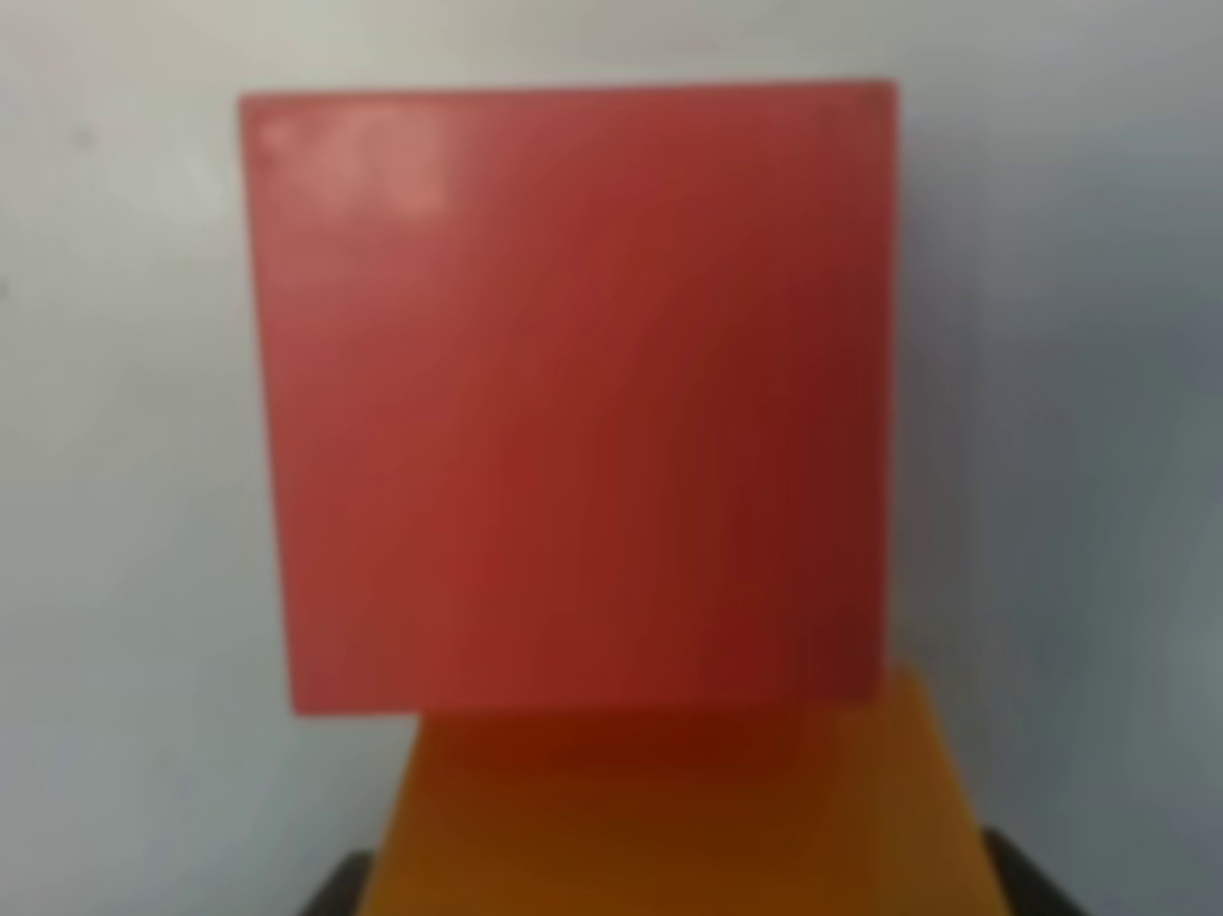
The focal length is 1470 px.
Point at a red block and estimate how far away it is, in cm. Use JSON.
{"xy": [576, 325], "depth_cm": 9.6}
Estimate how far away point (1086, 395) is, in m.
0.143
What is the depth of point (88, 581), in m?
0.144
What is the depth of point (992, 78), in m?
0.136
